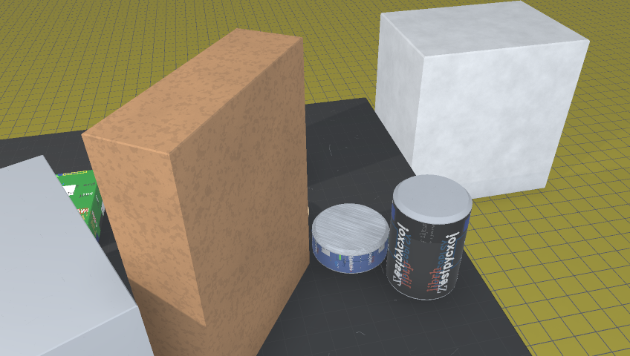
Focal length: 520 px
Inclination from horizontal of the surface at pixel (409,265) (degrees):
90
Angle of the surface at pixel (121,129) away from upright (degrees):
90
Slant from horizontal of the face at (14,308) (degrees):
0
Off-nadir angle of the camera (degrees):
54
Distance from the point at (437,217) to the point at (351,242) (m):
0.11
